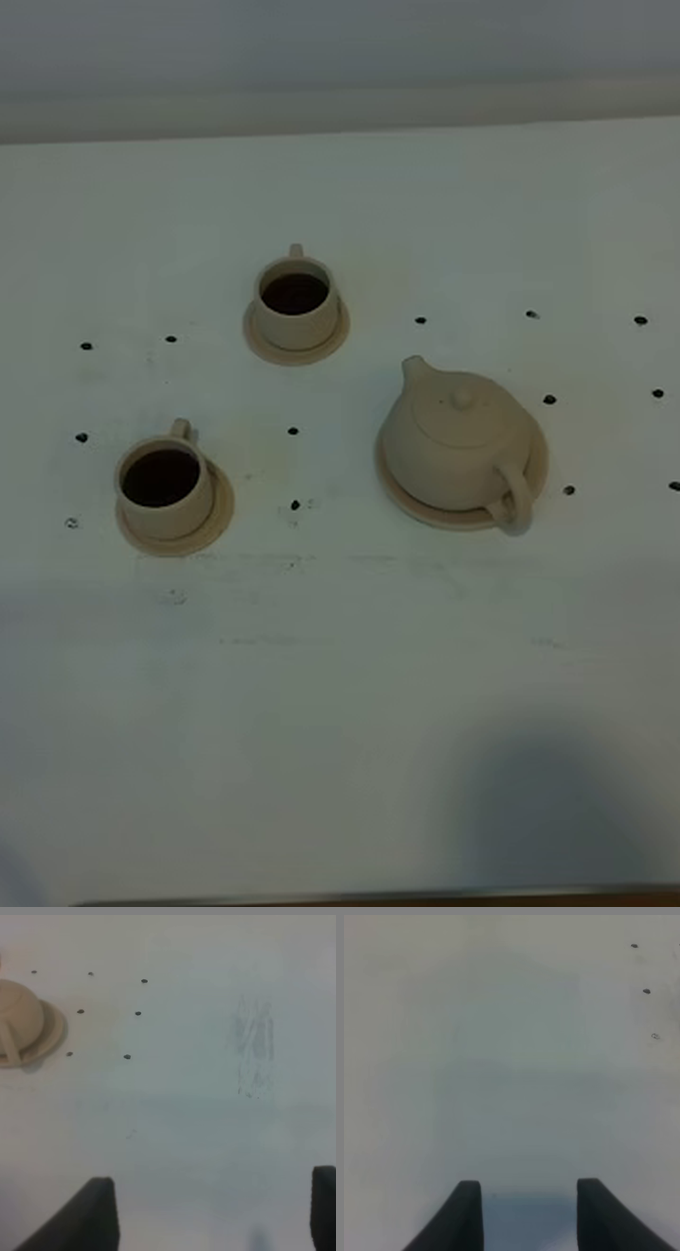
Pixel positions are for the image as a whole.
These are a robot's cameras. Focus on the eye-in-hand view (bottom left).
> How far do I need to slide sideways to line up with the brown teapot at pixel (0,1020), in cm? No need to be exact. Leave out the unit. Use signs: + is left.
20
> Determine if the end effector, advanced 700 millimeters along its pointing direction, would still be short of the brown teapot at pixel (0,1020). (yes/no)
No
